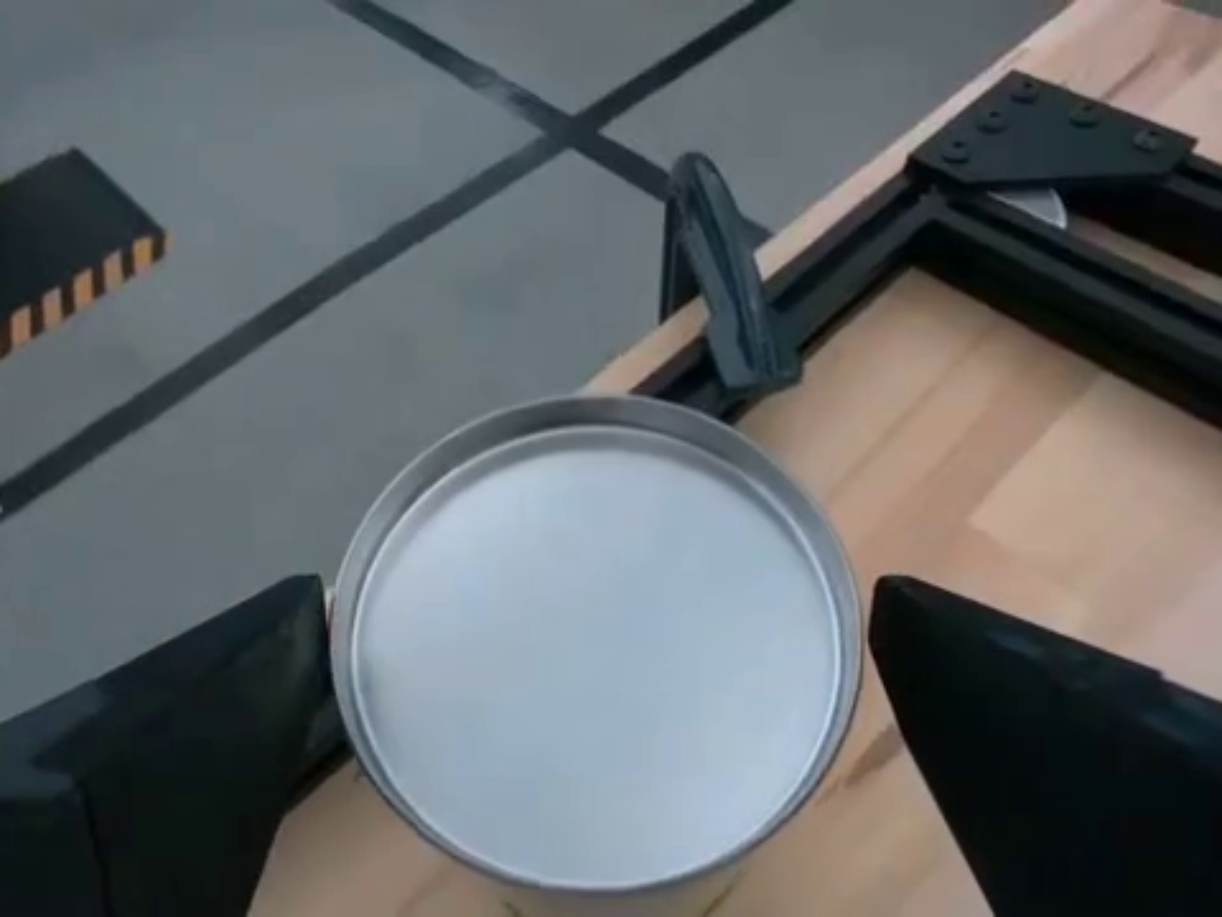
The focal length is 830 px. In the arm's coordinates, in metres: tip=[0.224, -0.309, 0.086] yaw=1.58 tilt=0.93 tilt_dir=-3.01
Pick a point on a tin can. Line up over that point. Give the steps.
Tin can: at (591, 635)
Going straight down, the gripper lands at: (613, 607)
Offset right in the picture ≈ -0.003 m
Offset up in the picture ≈ -0.004 m
Picture right, in the arm's axes = (cos(yaw), sin(yaw)) = (cos(1.58), sin(1.58)) = (-0.009, 1.000)
Picture up, in the arm's axes = (-sin(yaw), cos(yaw)) = (-1.000, -0.009)
Move = offset right × picture right + offset up × picture up = -0.003 × (-0.009, 1.000) + (-0.004) × (-1.000, -0.009) = (0.004, -0.003) m
New position = tip + move = (0.224, -0.309) + (0.004, -0.003) = (0.228, -0.312) m
Length of the move = √(0.004² + (-0.003)²) = 0.005 m
Lined up before the move (within 0.02 m)? 0.005 < 0.02, so yes
